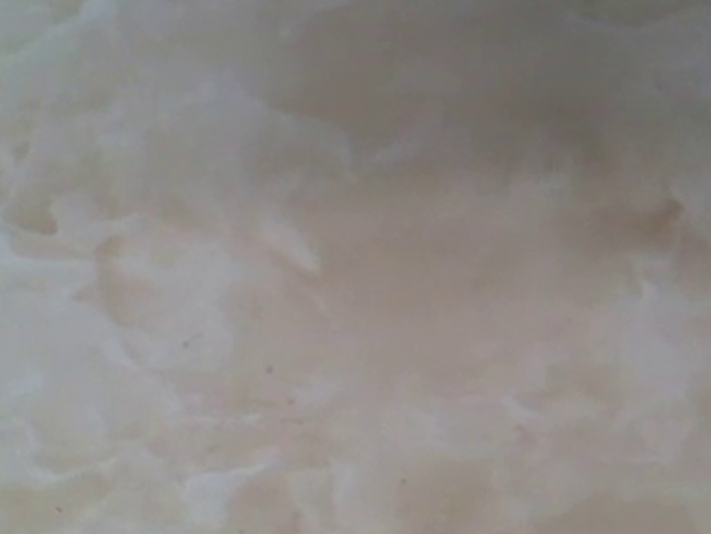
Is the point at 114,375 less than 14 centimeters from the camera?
No.
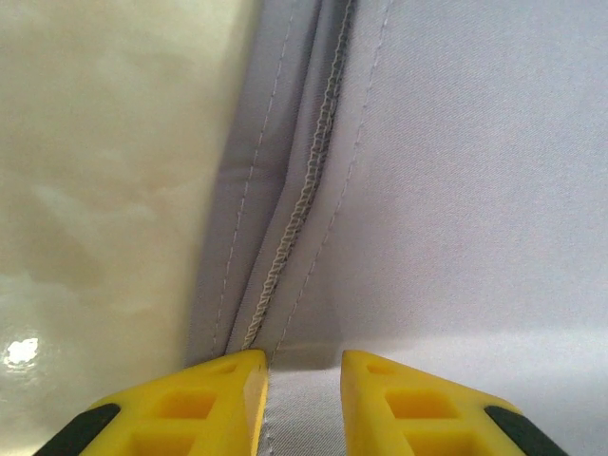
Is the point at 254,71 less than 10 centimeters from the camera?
Yes.
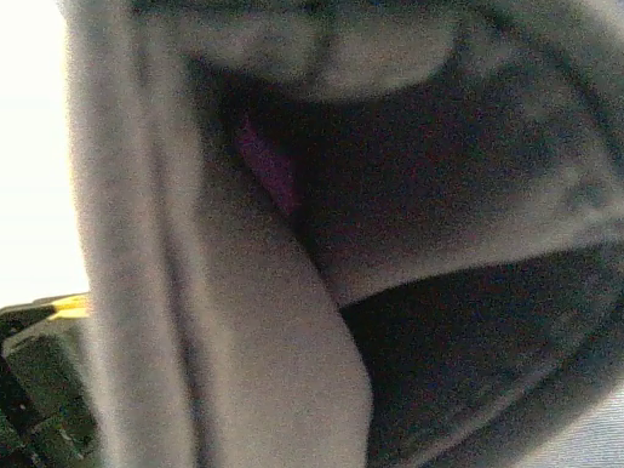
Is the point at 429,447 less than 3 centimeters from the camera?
No.
